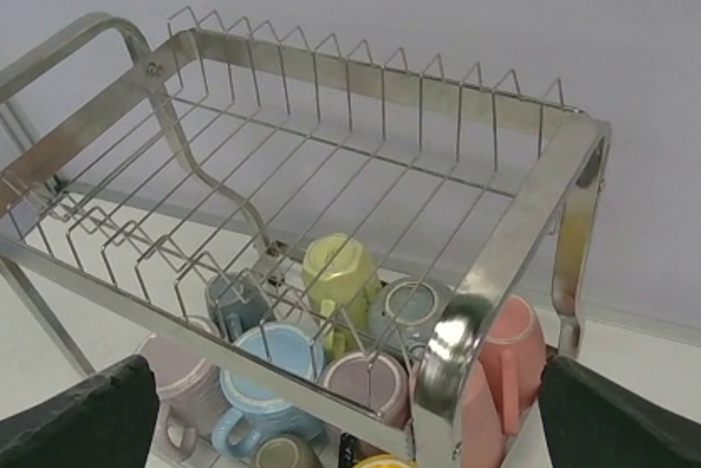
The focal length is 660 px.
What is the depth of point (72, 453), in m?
0.104
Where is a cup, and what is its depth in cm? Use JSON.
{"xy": [514, 348], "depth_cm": 56.0}
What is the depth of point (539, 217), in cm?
28.9
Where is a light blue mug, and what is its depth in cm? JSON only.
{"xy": [269, 415], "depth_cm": 58.9}
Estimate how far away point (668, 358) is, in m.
0.705
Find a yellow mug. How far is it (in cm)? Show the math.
Position in the image: (339, 275)
Edge pixels: (327, 237), (358, 331)
Size in the image = sqrt((358 - 327)^2 + (331 - 237)^2) = 99 px
Actual size ≈ 10.1 cm
Distance = focal length * actual size / size in the image = 660 * 10.1 / 99 = 67.3 cm
